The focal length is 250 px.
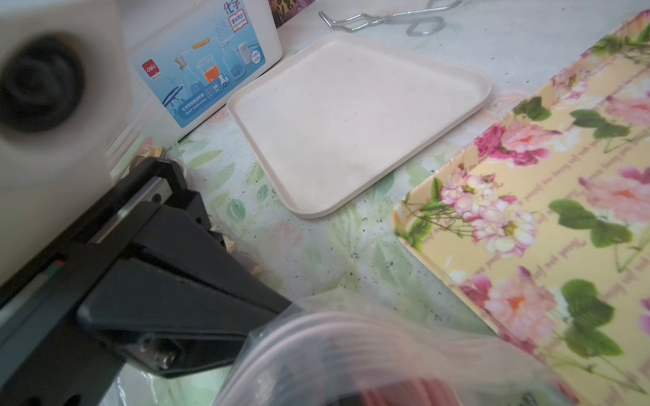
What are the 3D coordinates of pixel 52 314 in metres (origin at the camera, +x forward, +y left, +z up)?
(0.067, 0.079, -0.030)

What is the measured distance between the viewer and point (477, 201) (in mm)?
184

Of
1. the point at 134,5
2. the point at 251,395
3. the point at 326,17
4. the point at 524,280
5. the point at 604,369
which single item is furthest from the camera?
the point at 326,17

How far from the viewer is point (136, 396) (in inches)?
6.68

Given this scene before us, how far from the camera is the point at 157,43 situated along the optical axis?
1.065 ft

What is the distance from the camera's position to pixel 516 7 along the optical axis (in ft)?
1.084

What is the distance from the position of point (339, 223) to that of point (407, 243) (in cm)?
6.2

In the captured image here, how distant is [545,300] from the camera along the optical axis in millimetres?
138

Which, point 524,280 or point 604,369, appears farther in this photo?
point 524,280

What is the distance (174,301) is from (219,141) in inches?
12.52

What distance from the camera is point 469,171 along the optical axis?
202 millimetres

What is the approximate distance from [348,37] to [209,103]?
24.3 centimetres

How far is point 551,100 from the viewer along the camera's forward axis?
217 mm

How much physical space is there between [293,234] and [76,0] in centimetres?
18.5

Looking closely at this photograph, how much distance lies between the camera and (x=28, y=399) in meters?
0.061

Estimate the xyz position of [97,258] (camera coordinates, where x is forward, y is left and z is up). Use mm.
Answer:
(81, 77, -18)

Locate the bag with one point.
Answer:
(311, 347)

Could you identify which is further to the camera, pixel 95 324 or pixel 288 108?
pixel 288 108
